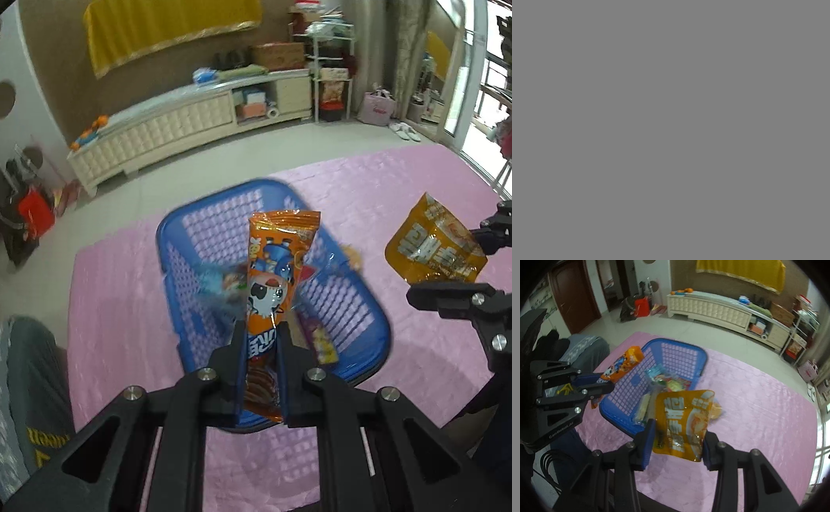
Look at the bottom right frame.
Question: Say which is more distant from the camera: the yellow foil pouch at (684, 419) or pixel (621, 316).
a: the yellow foil pouch at (684, 419)
b: pixel (621, 316)
Answer: b

Question: What is the depth value of pixel (606, 413)?
a: 5.4 inches
b: 8.2 inches
Answer: b

Question: Which of pixel (676, 315) and pixel (638, 393) is at the front, depth-wise?
a: pixel (676, 315)
b: pixel (638, 393)
Answer: b

Question: Estimate the real-world distance between pixel (621, 316) and the yellow foil pouch at (684, 419).
a: 80.6 inches
b: 150.9 inches
Answer: a

